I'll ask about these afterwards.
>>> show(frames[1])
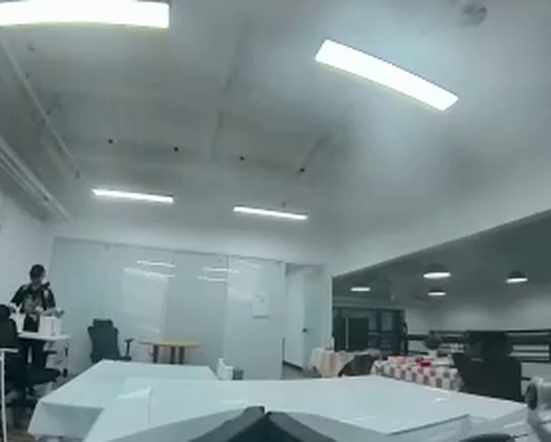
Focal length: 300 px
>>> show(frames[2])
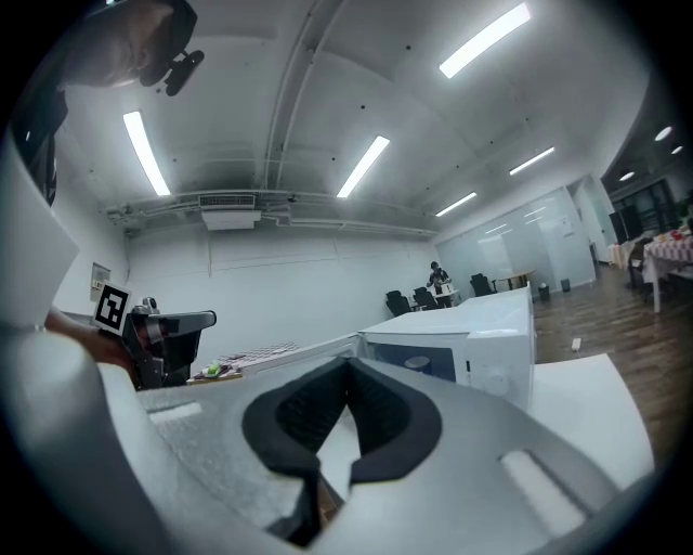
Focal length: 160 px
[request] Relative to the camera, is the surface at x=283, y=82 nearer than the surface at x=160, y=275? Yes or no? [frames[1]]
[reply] yes
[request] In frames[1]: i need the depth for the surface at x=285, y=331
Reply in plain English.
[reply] The surface at x=285, y=331 has a depth from the camera of 6.1 m.
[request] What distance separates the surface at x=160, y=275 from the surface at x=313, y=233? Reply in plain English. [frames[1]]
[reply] The straight-line distance between the surface at x=160, y=275 and the surface at x=313, y=233 is 3.5 m.
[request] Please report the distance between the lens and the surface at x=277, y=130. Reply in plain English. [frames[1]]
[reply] The camera is separated from the surface at x=277, y=130 by 4.6 m.
